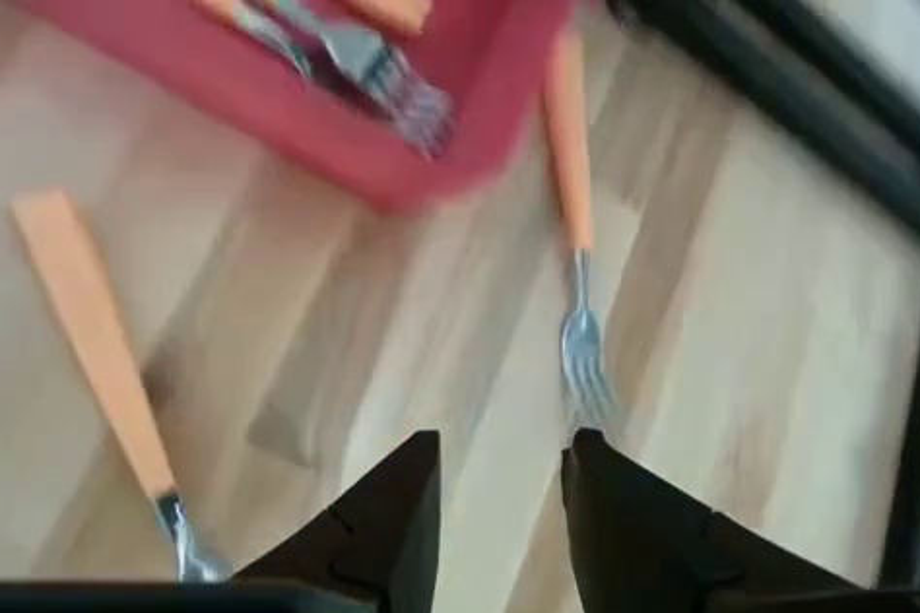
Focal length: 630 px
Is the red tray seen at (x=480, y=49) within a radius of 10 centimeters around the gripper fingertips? No
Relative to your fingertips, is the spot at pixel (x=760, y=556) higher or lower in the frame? Lower
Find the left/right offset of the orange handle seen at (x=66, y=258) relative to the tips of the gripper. Left: 14.0 centimeters
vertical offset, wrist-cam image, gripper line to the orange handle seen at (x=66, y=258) Up: 1.0 centimeters
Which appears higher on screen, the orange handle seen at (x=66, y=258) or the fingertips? The orange handle seen at (x=66, y=258)
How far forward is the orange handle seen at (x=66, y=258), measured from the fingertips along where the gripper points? Roughly 11.8 centimeters
